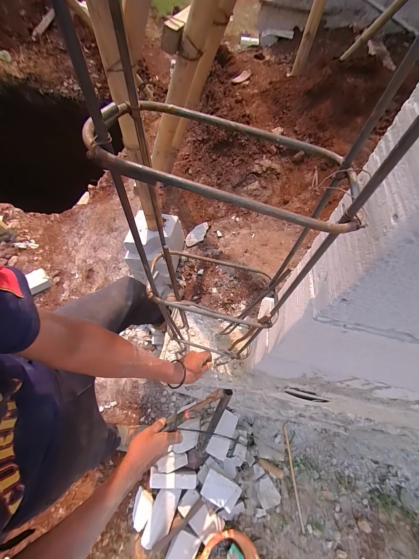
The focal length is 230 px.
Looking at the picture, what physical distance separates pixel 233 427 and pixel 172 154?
1.488m

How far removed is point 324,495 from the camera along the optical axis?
1128 mm

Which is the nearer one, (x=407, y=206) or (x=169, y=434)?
(x=407, y=206)

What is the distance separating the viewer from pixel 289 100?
1.546 m

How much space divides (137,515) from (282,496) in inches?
26.78

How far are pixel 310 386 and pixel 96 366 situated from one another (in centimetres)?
49.1

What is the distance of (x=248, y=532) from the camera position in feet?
3.487

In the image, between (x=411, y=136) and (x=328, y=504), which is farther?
(x=328, y=504)

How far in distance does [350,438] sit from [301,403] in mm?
609

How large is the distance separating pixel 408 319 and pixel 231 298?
91.4cm

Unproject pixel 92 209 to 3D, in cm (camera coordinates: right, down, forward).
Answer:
(-78.6, -47.4, 156.2)

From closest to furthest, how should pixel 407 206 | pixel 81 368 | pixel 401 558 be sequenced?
pixel 407 206, pixel 81 368, pixel 401 558

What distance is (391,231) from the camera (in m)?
0.152

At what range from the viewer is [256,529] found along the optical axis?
1.069 m

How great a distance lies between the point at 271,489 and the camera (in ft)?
3.682

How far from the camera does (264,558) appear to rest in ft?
3.401

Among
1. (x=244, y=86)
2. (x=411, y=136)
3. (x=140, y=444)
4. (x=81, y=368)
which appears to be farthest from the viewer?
(x=244, y=86)

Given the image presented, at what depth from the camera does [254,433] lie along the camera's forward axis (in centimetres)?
119.2

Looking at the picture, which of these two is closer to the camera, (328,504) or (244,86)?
(328,504)

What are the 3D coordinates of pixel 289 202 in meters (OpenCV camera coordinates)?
(0.464, -0.450, 1.354)

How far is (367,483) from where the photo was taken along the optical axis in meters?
1.188

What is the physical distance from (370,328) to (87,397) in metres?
0.656

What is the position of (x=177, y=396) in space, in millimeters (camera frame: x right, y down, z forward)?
(-165, 609, 1207)
